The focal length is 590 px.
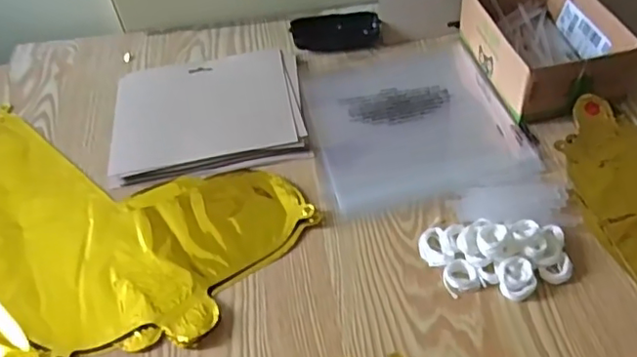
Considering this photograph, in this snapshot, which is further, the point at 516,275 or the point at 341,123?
the point at 341,123

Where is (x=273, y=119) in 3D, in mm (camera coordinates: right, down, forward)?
(-50, -66, 662)

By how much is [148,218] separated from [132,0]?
35.5cm

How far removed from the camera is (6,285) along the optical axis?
534mm

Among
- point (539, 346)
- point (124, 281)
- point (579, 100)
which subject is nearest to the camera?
point (539, 346)

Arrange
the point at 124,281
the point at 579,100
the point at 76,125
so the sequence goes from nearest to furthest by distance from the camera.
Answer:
the point at 124,281 < the point at 579,100 < the point at 76,125

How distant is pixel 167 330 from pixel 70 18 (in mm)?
848

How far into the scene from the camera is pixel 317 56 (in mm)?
740

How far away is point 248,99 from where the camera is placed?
0.686 metres

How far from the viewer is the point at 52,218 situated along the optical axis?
59.2 centimetres

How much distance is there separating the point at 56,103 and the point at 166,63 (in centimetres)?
14.0

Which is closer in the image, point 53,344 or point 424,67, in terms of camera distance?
point 53,344

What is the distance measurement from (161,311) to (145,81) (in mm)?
327

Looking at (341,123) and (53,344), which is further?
(341,123)

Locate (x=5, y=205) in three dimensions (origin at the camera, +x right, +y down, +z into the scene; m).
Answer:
(-0.311, 0.027, 0.608)

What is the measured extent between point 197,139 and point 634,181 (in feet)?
1.467

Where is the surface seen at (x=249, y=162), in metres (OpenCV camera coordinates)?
(-0.072, -0.017, 0.626)

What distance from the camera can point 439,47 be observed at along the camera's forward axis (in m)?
0.749

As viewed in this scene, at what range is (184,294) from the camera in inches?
20.04

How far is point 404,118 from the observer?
2.130 feet

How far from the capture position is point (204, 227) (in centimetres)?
56.2

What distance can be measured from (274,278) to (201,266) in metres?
0.066

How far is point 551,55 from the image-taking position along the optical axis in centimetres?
66.4
